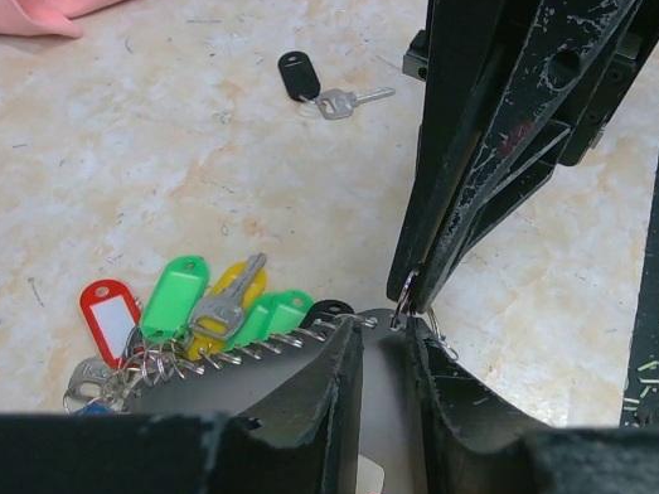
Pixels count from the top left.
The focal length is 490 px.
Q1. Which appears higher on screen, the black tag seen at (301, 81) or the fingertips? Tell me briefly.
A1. The black tag seen at (301, 81) is higher in the camera image.

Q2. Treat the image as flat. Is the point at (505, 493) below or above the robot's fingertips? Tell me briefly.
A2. The point at (505, 493) appears below the robot's fingertips in the image.

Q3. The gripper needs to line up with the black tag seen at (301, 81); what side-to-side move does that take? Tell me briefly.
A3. I'd say 56 millimetres to the left.

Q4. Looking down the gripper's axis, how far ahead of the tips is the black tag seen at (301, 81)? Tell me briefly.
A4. 221 millimetres in the pointing direction.

